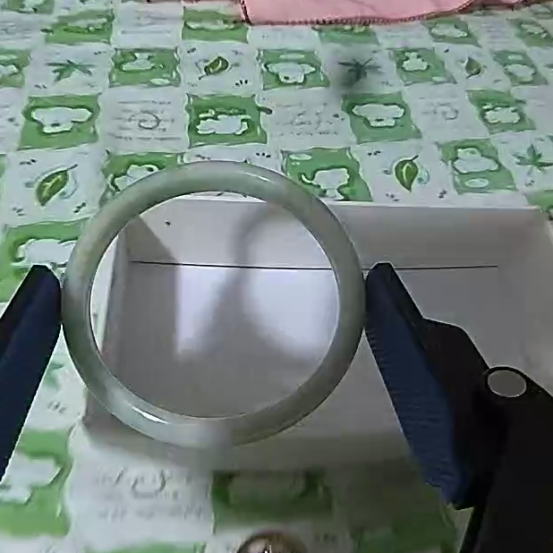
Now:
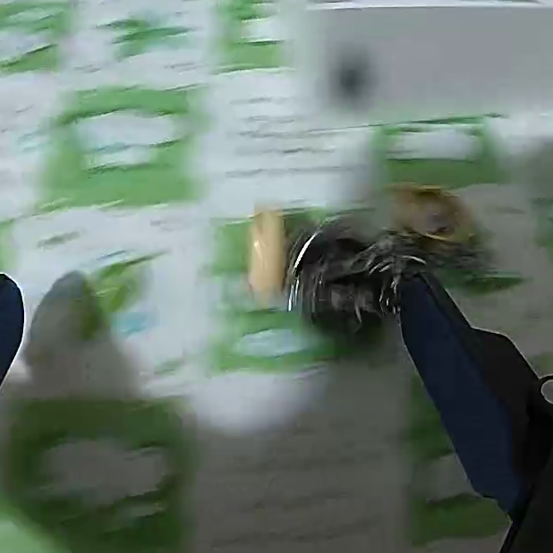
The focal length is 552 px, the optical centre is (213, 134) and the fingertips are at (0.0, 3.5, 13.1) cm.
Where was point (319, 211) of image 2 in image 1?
[176, 547]
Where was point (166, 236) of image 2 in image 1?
out of view
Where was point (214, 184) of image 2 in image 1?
[86, 521]
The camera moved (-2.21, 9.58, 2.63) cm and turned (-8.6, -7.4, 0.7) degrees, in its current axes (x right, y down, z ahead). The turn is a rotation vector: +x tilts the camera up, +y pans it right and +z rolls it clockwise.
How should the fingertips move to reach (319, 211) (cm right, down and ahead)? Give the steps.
Match in image 1: (176, 547)
Lens distortion: too large to triangulate
Depth ≈ 14.2 cm
Right of the camera = (x - centre x) * depth / focal length = (319 - 213) * 14.2 / 552 = 2.7 cm
Down from the camera = (y - centre y) * depth / focal length = (211 - 134) * 14.2 / 552 = 2.0 cm
From the fingertips = (right, down, depth) - fingertips = (2.7, 2.0, 14.2) - (0.0, 3.5, 13.1) = (2.7, -1.5, 1.1) cm
Between the fingers? maybe
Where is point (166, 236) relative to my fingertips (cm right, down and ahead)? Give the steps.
Match in image 1: out of view, so can't triangulate
Depth ≈ 13.8 cm
Right of the camera = (x - centre x) * depth / focal length = (166 - 213) * 13.8 / 552 = -1.2 cm
Down from the camera = (y - centre y) * depth / focal length = (236 - 134) * 13.8 / 552 = 2.6 cm
From the fingertips = (right, down, depth) - fingertips = (-1.2, 2.6, 13.8) - (0.0, 3.5, 13.1) = (-1.2, -0.9, 0.7) cm
Between the fingers? maybe
